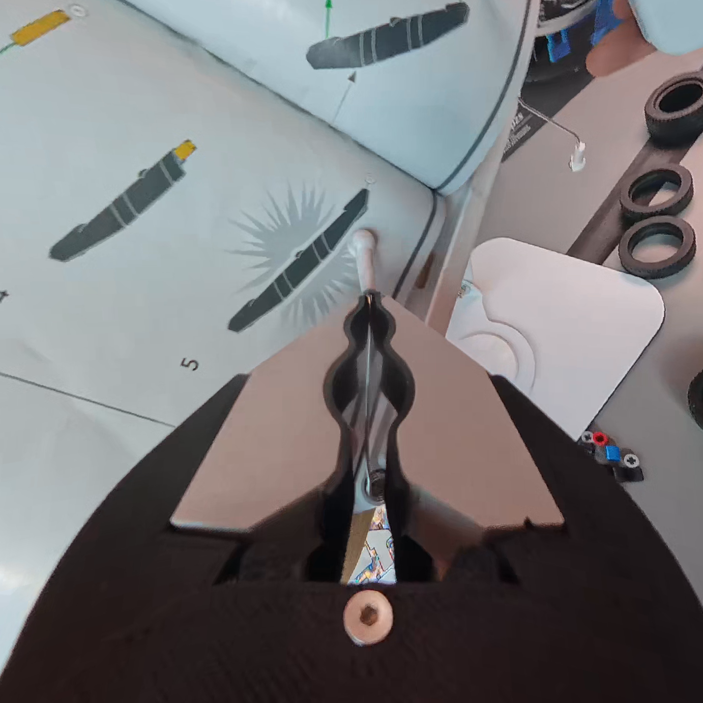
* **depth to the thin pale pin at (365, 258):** 6.0 in
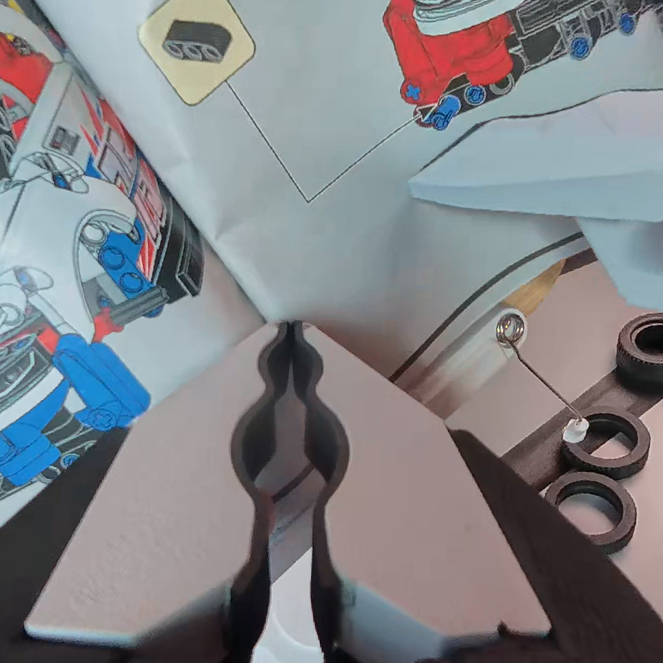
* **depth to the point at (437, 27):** 5.4 in
